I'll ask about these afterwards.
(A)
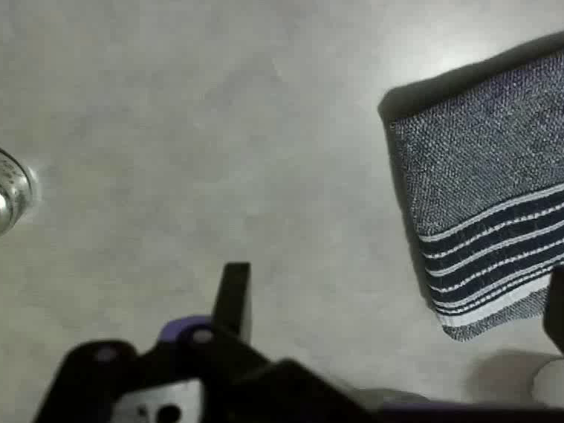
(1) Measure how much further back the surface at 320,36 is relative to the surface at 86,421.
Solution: The difference in camera distance, the surface at 320,36 minus the surface at 86,421, is 14.1 inches.
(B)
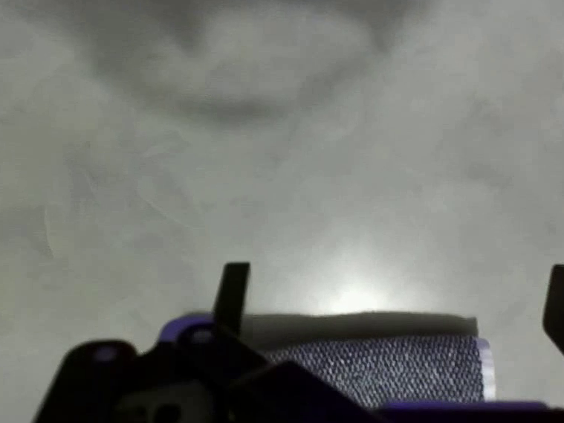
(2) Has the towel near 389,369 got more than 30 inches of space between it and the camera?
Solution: No.
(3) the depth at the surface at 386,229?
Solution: The camera is separated from the surface at 386,229 by 13.1 inches.
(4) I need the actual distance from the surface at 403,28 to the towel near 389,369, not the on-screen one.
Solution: Straight-line distance, the surface at 403,28 to the towel near 389,369: 7.9 inches.
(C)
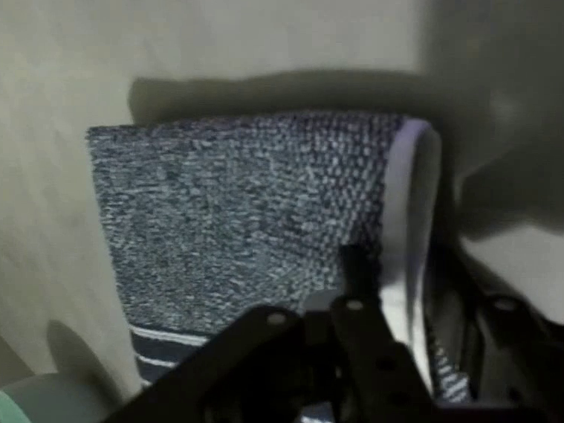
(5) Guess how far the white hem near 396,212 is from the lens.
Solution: Measured from the camera, the white hem near 396,212 is 6.3 inches away.
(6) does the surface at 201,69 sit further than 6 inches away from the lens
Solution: Yes.
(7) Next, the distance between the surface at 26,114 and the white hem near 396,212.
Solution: Taking depth into account, the surface at 26,114 and the white hem near 396,212 are 14.0 inches apart.
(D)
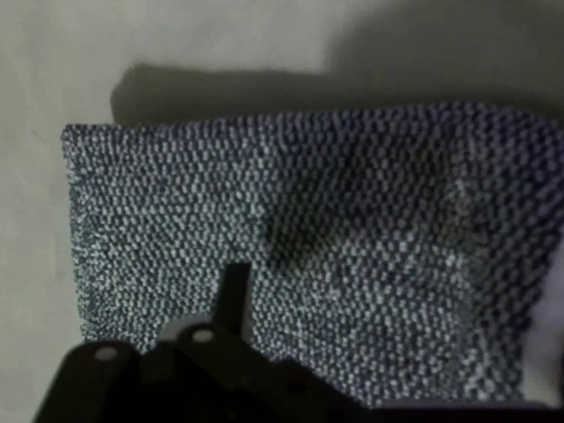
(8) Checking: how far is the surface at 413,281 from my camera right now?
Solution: The surface at 413,281 lies at roughly 6.3 inches from the camera.
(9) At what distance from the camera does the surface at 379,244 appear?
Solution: Measured from the camera, the surface at 379,244 is 6.5 inches away.
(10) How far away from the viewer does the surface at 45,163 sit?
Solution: Seen from the camera, the surface at 45,163 lies at a depth of 11.1 inches.
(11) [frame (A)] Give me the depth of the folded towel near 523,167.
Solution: The camera sees the folded towel near 523,167 at a depth of 18.8 inches.
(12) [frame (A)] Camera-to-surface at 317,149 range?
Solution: The distance from the camera to the surface at 317,149 comes out to 19.7 inches.
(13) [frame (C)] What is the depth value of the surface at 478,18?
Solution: By my estimate, the surface at 478,18 is 6.4 inches from the camera.
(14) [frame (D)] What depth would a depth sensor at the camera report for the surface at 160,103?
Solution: In camera coordinates, the surface at 160,103 has a depth of 8.9 inches.
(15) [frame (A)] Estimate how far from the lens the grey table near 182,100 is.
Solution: The distance from the camera to the grey table near 182,100 comes out to 18.9 inches.
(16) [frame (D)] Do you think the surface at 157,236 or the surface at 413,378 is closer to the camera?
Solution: Of the surface at 157,236 and the surface at 413,378, the one in front from the camera's view is the surface at 413,378.
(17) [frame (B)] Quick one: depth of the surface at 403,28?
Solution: The camera is separated from the surface at 403,28 by 12.1 inches.
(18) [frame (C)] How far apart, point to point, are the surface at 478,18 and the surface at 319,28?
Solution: Between the surface at 478,18 and the surface at 319,28, the distance is 2.4 inches.
